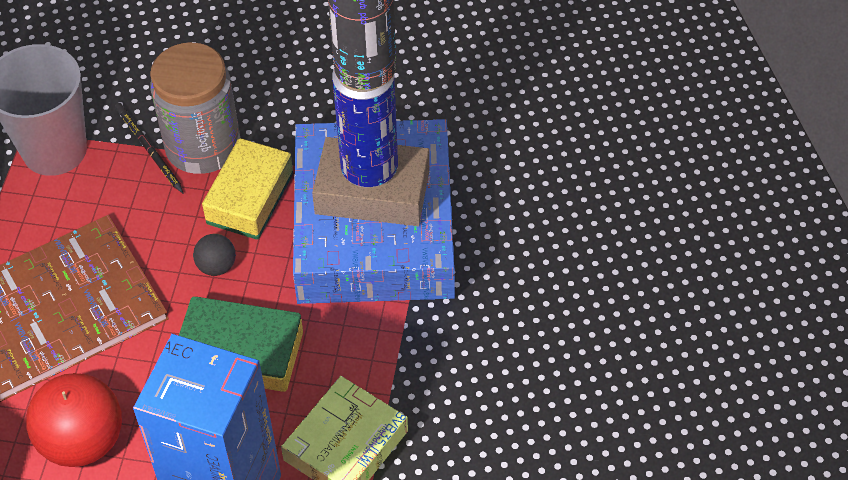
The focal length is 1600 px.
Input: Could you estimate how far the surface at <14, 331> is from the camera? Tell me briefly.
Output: Estimated at 1.47 metres.
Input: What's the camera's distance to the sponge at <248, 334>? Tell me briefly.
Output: Close to 1.44 metres.
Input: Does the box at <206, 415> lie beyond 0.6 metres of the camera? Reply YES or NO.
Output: YES.
